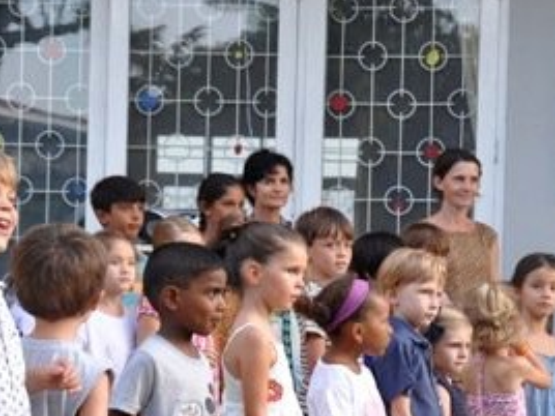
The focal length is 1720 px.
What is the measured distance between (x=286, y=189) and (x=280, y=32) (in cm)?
180

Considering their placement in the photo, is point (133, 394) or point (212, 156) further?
point (212, 156)

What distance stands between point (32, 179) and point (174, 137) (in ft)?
2.48

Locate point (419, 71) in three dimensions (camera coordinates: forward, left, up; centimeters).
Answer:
(849, -70, 67)

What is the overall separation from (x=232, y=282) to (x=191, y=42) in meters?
3.86

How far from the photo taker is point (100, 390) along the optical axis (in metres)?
4.26

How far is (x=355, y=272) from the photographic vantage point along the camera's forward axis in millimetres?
5827

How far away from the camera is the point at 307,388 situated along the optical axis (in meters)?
5.70

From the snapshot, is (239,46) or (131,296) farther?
(239,46)

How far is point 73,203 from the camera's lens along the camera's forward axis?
8.73m

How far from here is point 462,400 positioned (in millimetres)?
5682

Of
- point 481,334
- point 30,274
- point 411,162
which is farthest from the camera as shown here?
point 411,162

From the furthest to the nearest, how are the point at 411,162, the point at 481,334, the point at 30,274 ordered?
the point at 411,162 > the point at 481,334 > the point at 30,274

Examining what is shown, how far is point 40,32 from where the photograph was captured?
347 inches

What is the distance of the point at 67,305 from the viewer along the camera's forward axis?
13.8 feet

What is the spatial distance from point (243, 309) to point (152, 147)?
3856mm

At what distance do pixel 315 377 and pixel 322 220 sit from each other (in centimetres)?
80

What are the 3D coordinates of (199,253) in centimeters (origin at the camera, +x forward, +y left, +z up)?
(459, 21, -12)

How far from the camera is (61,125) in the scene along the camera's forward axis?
8774 millimetres

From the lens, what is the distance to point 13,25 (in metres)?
8.81

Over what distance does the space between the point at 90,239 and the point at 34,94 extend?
4615mm

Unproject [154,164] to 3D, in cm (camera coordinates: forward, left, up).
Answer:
(870, 61, 22)

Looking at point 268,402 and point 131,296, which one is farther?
point 131,296
